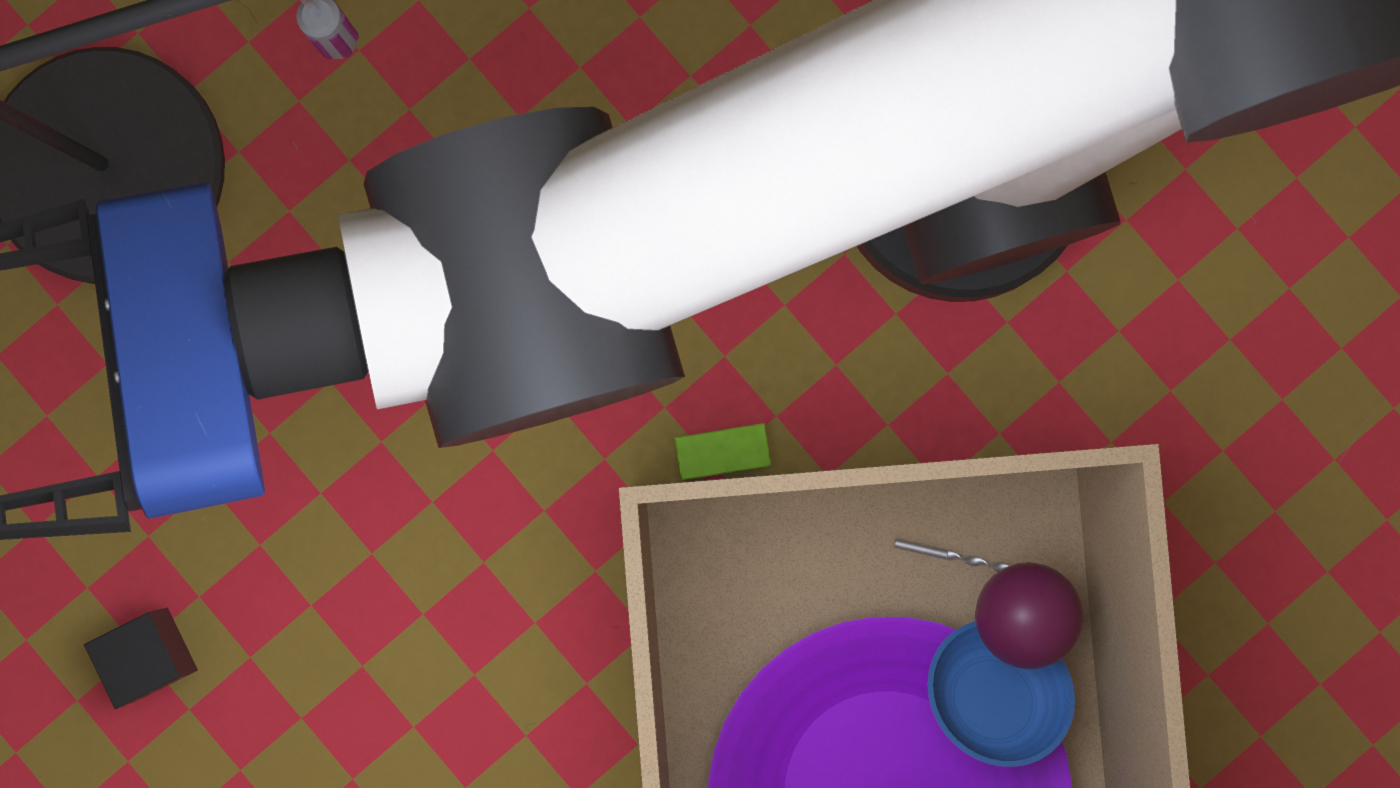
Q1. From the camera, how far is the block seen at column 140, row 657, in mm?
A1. 1067 millimetres, roughly.

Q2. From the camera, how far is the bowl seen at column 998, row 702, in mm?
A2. 1068 millimetres, roughly.

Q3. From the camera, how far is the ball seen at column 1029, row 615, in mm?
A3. 1017 millimetres, roughly.

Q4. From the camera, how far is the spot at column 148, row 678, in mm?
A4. 1067 millimetres, roughly.

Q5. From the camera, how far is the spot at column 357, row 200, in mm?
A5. 1118 millimetres, roughly.

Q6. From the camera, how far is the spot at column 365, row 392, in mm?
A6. 1113 millimetres, roughly.

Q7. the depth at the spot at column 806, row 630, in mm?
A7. I'd estimate 1104 millimetres.

